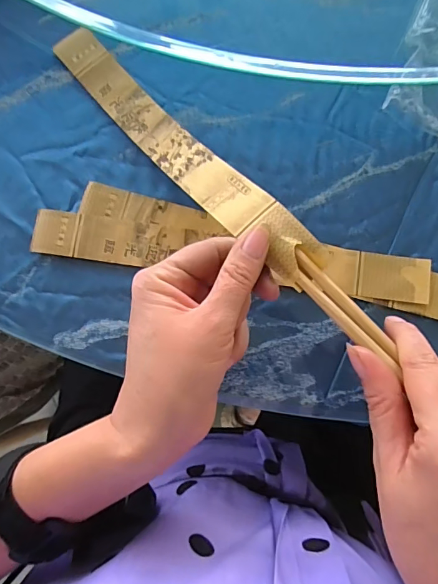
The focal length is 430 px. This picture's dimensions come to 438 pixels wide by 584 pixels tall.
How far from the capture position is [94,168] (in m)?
0.307

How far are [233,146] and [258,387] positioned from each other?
170mm

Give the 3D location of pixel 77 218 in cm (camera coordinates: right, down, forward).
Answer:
(-9.6, -5.0, 29.5)

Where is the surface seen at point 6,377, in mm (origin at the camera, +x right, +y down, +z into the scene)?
(-282, 114, 577)

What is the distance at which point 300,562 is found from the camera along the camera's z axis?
246 millimetres

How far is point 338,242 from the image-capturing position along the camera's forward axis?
0.299 meters

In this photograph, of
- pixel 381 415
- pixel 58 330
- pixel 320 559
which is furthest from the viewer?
pixel 58 330

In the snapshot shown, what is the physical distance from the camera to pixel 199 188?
0.266 meters

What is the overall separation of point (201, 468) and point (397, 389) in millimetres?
222

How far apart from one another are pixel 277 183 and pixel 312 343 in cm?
11.4

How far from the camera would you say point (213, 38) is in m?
0.325

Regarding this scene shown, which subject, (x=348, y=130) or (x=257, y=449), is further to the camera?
(x=257, y=449)

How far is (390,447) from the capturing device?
206mm

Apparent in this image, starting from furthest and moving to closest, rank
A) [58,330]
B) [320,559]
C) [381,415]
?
[58,330] → [320,559] → [381,415]

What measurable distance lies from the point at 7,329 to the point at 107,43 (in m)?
0.217

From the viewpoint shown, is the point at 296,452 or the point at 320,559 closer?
the point at 320,559

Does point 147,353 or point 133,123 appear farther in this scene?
point 133,123

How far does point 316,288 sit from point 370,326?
34 millimetres

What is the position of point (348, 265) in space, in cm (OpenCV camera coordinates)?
(8.7, -1.8, 29.0)

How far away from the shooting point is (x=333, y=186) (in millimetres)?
306

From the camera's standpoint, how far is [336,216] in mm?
302

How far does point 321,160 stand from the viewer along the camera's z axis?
310 millimetres

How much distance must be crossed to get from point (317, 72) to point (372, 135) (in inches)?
2.45
